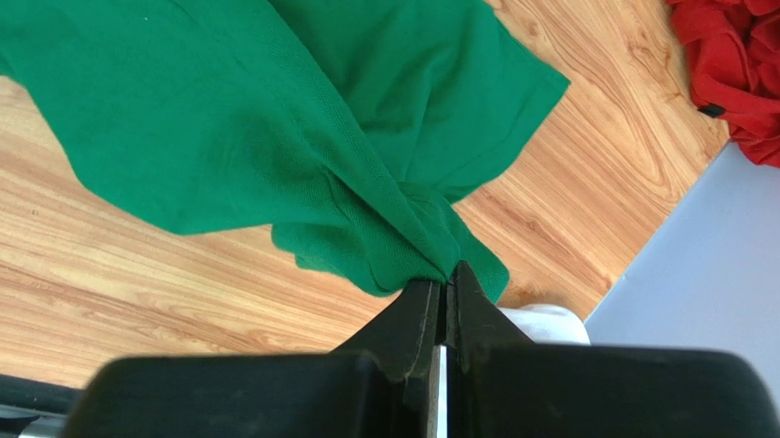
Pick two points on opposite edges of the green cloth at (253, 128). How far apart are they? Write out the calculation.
True span ≈ 28.6 cm
Edges: (51, 128), (536, 128)
Apparent span = 536 - 51 = 485 px
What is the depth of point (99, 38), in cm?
21.5
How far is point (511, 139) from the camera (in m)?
0.334
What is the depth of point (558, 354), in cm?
3.4
